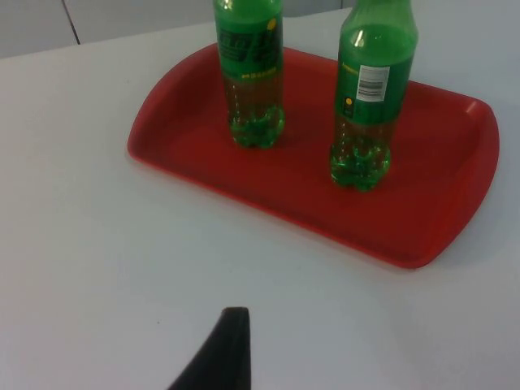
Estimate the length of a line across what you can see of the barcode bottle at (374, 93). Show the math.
True size ≈ 5.6 cm
Opposite edges: (337, 88), (403, 97)
Size in the image = √((403 - 337)² + (97 - 88)²) = 67 px
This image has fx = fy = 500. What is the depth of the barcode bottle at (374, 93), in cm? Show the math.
Depth = focal length · true size / size in the image = 500 · 5.6 / 67 = 41.8 cm
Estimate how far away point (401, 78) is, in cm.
40.6
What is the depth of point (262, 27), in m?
0.439
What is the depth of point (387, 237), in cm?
47.3
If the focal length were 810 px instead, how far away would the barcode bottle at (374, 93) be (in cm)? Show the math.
Depth = focal length · true size / size in the image = 810 · 5.6 / 67 = 67.7 cm
